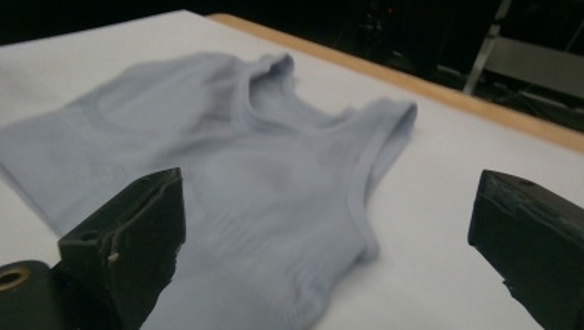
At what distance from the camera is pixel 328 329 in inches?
7.60

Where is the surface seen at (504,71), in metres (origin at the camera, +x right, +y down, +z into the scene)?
(1.022, -0.450, 1.592)

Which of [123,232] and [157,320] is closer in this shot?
[123,232]

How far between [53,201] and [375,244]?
0.237 metres

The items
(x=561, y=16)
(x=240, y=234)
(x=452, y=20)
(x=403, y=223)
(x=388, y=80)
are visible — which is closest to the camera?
(x=240, y=234)

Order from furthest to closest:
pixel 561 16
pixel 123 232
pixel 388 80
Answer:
pixel 561 16 → pixel 388 80 → pixel 123 232

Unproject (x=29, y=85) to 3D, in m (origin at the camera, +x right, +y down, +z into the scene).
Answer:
(-0.309, -0.094, 0.393)

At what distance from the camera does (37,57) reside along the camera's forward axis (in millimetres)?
453

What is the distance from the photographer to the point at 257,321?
18.4cm

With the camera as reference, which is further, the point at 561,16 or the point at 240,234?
the point at 561,16

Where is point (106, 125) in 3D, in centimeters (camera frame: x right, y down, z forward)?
(-16.3, -3.5, 29.3)

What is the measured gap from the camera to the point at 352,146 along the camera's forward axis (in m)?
0.324

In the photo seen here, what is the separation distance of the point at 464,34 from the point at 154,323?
5.968 feet

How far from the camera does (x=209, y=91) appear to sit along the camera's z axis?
0.325 m

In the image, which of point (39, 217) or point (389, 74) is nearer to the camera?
point (39, 217)

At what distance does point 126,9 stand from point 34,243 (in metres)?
0.824

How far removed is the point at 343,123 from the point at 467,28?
5.143 ft

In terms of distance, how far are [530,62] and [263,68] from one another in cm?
162.7

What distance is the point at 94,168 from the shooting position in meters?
0.258

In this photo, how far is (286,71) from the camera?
0.428 m

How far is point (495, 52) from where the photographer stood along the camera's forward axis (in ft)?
5.142

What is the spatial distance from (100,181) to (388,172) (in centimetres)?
24.0

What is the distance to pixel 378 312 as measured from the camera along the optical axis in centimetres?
20.3
